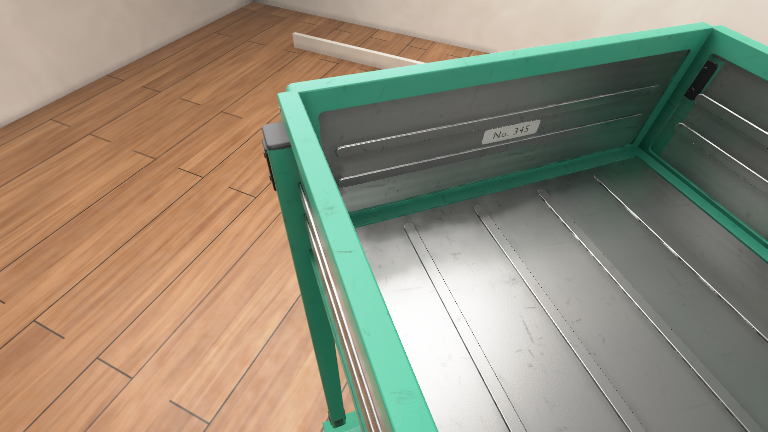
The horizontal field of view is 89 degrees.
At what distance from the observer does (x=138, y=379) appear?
3.684 feet

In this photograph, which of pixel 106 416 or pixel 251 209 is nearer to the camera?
pixel 106 416

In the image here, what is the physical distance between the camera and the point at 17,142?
183.9 centimetres

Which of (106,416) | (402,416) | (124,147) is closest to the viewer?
(402,416)

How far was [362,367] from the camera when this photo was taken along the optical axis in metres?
0.22

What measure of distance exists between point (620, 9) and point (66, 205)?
2863 mm

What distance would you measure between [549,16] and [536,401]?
257.5 centimetres

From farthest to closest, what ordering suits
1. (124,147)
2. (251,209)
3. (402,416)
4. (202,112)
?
(202,112) → (124,147) → (251,209) → (402,416)

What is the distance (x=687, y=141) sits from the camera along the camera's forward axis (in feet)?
1.52

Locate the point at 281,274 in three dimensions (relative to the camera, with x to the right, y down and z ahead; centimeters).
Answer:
(-36.0, 20.6, 138.0)

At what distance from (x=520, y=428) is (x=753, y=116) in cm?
39.0

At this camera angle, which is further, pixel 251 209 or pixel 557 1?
pixel 557 1

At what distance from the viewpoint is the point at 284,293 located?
132.8cm

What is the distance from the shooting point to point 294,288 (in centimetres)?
134.3

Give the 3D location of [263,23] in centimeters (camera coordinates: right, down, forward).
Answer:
(-87.4, -139.7, 285.0)

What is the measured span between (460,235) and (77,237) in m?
1.62

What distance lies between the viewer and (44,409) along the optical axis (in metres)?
1.06

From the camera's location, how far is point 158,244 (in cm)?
145.4

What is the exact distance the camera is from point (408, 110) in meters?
0.35

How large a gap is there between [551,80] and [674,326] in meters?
0.25

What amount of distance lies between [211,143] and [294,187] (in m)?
1.76

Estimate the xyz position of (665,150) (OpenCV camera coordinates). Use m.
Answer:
(0.352, -0.082, 0.491)
